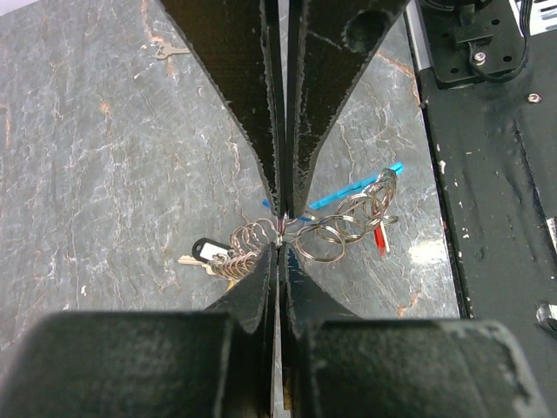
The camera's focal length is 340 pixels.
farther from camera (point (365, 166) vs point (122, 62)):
Point (122, 62).
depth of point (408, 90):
31 centimeters.
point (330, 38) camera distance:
6 centimeters.
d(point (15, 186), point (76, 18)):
28 centimeters.
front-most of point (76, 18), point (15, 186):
Point (15, 186).
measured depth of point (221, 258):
31 centimeters.
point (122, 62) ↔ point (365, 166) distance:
36 centimeters.
